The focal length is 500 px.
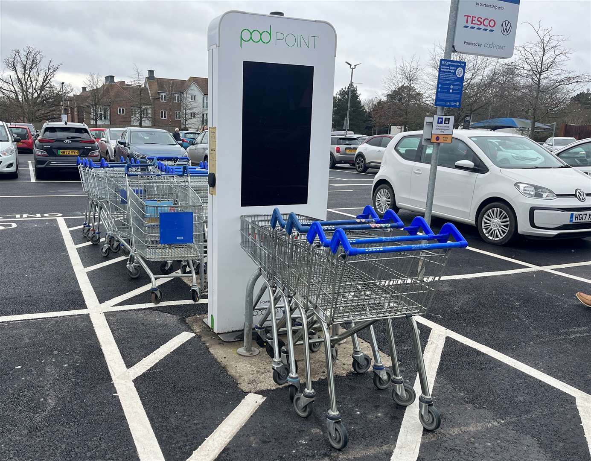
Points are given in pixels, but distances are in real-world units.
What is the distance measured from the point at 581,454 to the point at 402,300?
136cm

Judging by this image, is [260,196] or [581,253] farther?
[581,253]

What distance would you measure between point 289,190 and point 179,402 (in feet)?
6.22

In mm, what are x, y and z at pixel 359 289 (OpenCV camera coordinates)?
(400, 366, 3137)

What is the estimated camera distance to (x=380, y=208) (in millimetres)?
10336

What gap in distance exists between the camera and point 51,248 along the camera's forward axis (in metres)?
7.22

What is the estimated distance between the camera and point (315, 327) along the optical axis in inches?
161

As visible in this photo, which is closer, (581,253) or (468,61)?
(581,253)

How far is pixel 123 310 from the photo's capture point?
16.3 ft

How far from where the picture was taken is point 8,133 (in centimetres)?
1609

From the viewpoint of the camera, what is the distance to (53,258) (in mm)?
6688

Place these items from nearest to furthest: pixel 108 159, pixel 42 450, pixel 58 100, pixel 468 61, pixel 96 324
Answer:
1. pixel 42 450
2. pixel 96 324
3. pixel 108 159
4. pixel 468 61
5. pixel 58 100

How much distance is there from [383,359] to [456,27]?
4.28 meters

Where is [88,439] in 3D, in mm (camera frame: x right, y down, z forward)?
(-1192, 1206, 2900)

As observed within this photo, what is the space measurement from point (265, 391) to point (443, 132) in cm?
395

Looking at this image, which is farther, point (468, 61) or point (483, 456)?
point (468, 61)

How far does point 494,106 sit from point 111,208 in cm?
3130

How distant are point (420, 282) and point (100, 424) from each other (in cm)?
212

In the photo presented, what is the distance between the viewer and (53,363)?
12.5 feet

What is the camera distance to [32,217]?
937 centimetres

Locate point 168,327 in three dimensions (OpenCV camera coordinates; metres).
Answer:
(-1.15, 0.88, 4.56)

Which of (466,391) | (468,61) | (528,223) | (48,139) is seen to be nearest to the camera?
(466,391)

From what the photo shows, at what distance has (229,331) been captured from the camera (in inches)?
172
